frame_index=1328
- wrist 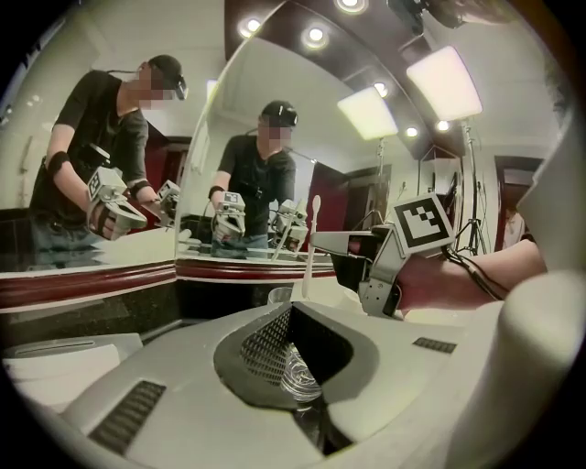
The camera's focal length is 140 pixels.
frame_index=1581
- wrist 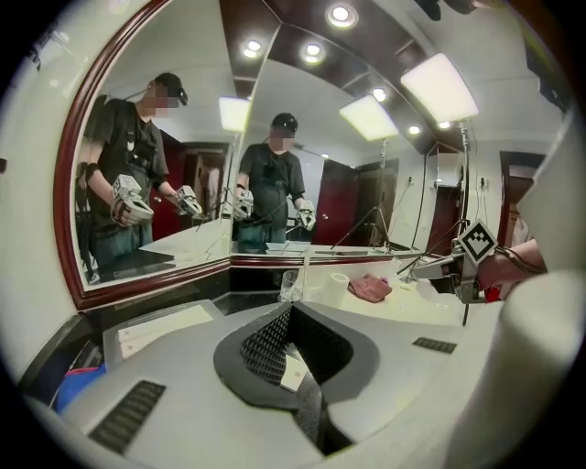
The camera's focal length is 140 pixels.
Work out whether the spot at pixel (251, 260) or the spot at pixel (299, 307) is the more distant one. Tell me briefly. the spot at pixel (251, 260)
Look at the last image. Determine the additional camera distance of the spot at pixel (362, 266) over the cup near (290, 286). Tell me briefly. The spot at pixel (362, 266) is farther by 0.198 m.
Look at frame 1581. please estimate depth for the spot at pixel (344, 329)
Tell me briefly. Around 0.062 m.
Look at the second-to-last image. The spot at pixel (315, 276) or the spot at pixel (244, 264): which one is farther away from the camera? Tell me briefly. Looks like the spot at pixel (315, 276).
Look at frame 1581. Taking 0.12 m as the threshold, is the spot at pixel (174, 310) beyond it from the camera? Yes.
